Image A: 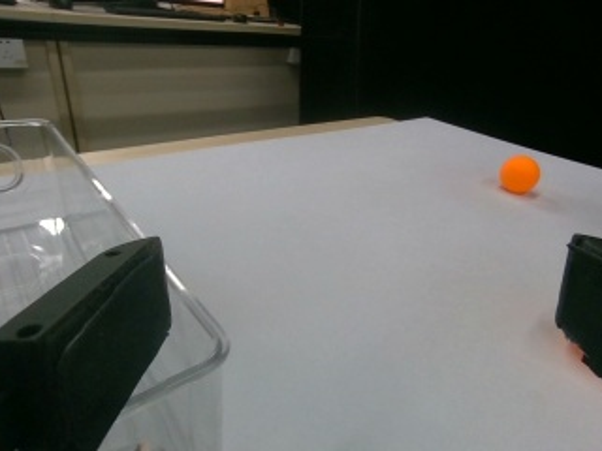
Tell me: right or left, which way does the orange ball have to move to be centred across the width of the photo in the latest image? Left
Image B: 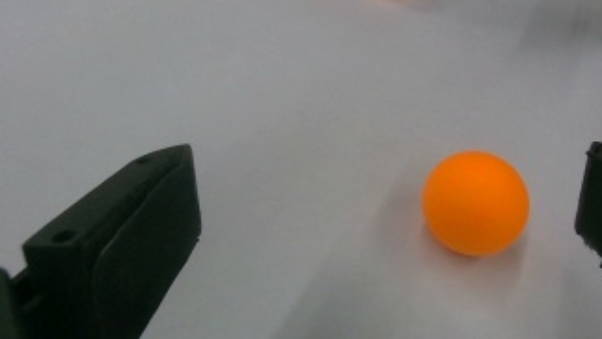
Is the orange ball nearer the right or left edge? Right
